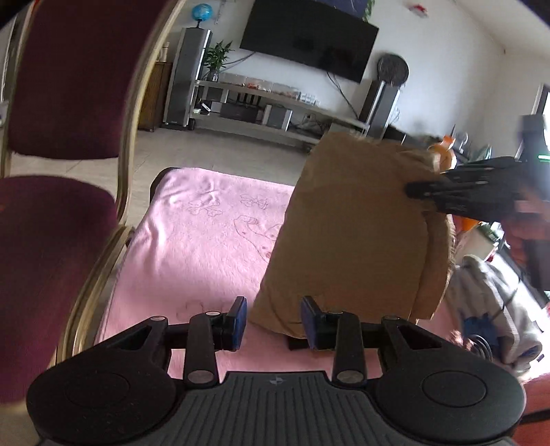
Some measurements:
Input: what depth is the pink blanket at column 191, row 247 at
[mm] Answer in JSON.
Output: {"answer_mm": 381}
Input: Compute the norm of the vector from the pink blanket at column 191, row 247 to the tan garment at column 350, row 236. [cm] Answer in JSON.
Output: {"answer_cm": 25.7}
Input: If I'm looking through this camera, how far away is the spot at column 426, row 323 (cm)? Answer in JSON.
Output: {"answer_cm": 38.2}
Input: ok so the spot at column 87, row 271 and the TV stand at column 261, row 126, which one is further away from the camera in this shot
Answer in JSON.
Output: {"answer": "TV stand at column 261, row 126"}
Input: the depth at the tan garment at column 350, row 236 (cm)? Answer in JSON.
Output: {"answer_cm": 21.2}
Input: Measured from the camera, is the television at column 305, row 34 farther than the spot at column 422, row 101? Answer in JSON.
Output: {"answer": false}
